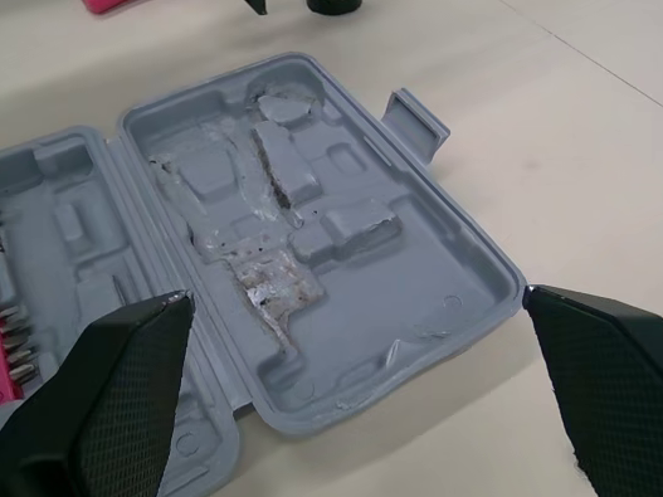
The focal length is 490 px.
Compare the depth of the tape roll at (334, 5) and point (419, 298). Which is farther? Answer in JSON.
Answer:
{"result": "tape roll at (334, 5)"}
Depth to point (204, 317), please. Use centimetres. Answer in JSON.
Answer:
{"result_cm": 20}
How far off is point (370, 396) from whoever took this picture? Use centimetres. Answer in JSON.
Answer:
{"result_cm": 17}
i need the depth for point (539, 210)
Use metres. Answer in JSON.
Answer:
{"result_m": 0.26}
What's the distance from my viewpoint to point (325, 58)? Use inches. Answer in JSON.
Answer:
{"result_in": 13}
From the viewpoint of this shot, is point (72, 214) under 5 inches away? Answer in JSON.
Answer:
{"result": false}
